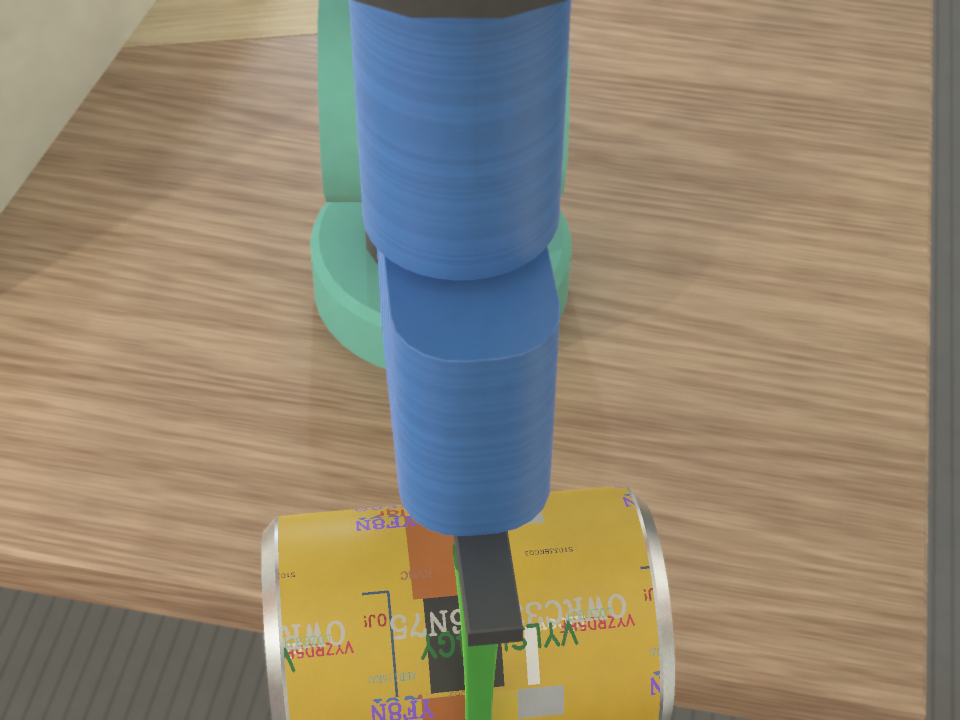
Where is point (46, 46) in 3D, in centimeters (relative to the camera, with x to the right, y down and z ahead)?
(-21.3, -15.4, 81.0)

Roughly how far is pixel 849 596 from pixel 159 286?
34.4 cm

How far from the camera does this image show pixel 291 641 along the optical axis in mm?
436

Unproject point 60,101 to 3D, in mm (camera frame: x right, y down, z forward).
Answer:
(-213, -131, 838)

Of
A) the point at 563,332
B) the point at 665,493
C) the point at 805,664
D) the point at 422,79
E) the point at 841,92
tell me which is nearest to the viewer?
the point at 422,79

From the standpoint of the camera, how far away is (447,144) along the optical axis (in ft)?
1.038

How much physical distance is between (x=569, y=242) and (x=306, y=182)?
150mm

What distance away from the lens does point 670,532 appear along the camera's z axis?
0.686 m

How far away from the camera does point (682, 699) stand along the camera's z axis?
2.161ft

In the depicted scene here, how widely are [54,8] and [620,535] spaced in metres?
0.486

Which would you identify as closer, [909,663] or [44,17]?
[909,663]

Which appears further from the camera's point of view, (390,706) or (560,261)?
(560,261)

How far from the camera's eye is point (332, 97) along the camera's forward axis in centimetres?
64.3

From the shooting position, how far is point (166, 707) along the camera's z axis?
1.395 metres

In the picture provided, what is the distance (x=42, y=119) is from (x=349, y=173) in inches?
9.31

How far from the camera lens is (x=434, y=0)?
0.907ft

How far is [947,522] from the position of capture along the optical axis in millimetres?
1541

